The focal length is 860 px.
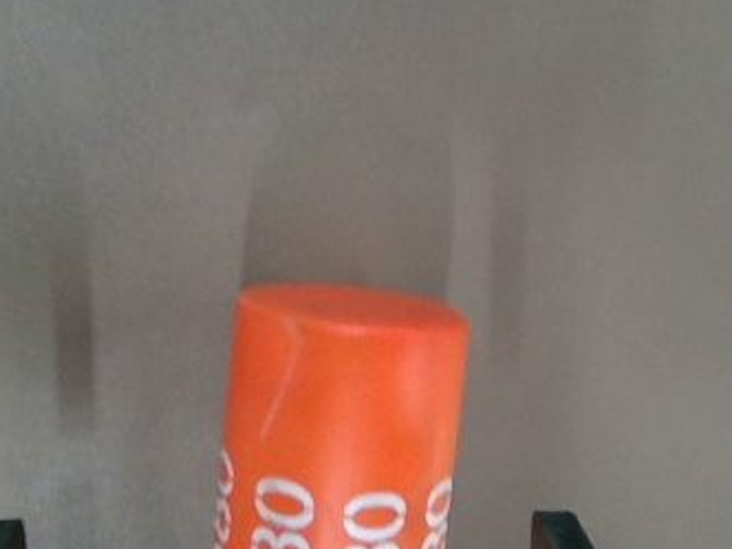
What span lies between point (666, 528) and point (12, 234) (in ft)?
0.549

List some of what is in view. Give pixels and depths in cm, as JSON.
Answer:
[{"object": "orange cylinder", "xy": [336, 510], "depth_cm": 15.3}]

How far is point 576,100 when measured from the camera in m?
0.194

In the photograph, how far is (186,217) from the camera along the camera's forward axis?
18.0 centimetres

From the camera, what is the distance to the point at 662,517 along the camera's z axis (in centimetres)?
21.4

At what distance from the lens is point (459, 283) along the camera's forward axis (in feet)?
0.638

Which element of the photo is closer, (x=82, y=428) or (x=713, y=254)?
(x=82, y=428)

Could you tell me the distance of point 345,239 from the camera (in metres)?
0.188

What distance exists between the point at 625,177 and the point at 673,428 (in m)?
0.063

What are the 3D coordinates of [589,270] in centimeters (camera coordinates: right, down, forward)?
(5.2, -0.1, 20.1)

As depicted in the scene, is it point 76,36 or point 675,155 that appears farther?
point 675,155

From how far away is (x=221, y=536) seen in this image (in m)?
0.164

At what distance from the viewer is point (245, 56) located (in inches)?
6.97

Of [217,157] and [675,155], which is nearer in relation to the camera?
[217,157]

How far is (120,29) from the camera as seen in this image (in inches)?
6.72

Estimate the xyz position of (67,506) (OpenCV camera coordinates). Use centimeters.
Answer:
(-6.4, 4.9, 18.4)

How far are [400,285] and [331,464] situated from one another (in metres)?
0.052

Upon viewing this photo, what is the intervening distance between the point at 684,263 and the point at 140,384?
5.07 inches
